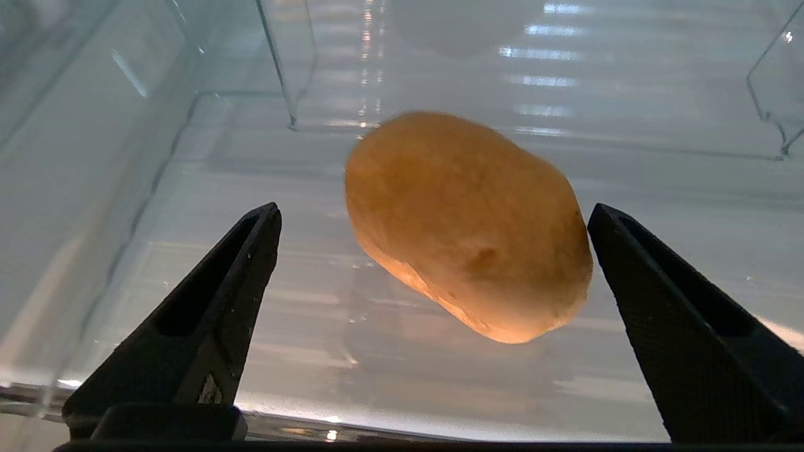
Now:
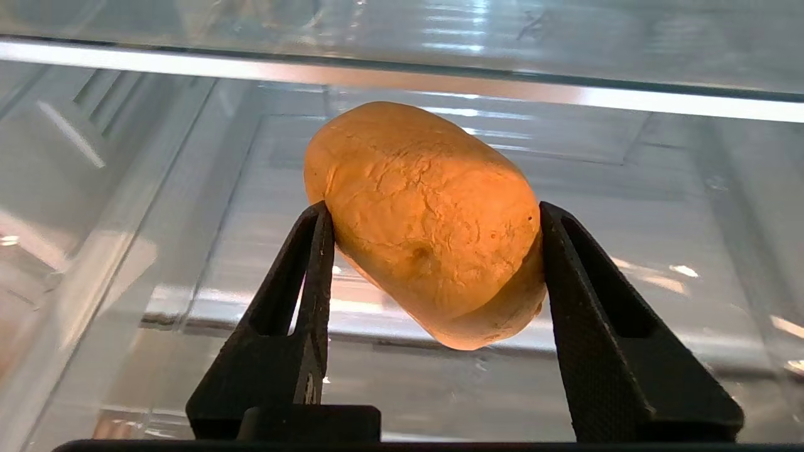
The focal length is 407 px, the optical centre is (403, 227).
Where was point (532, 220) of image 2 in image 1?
moved
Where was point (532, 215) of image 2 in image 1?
moved
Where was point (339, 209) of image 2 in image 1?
moved
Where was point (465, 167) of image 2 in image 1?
moved
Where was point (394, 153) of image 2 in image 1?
moved
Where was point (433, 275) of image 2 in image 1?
moved
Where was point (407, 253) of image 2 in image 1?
moved
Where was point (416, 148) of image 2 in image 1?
moved
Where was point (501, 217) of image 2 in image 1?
moved
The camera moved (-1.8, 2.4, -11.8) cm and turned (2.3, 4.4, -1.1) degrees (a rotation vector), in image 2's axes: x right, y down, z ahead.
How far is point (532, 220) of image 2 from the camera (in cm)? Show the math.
Match in image 1: it moved, so can't triangulate
Estimated depth ≈ 10.9 cm
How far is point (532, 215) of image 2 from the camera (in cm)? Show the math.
Match in image 1: it moved, so can't triangulate
Estimated depth ≈ 10.9 cm
